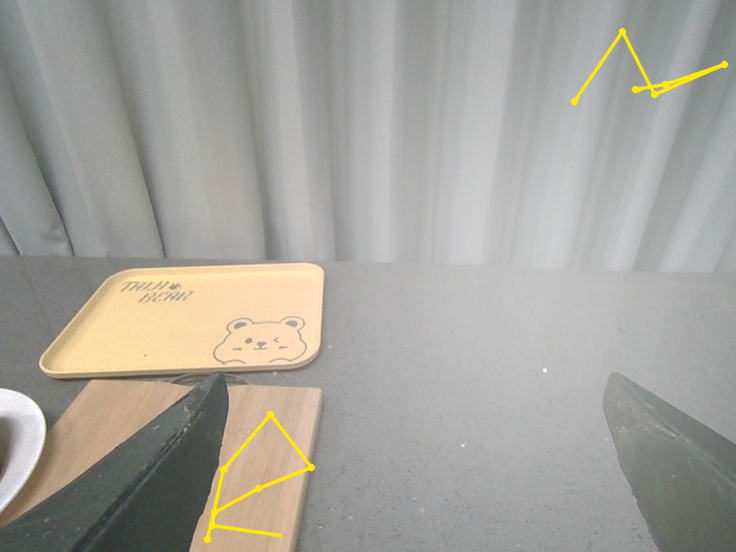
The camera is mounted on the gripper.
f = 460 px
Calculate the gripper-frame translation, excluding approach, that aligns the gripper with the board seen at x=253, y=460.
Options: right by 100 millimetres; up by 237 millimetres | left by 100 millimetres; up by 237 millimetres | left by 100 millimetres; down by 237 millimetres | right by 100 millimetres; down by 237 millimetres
left by 100 millimetres; down by 237 millimetres
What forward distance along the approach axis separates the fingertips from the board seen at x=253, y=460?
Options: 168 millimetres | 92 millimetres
168 millimetres
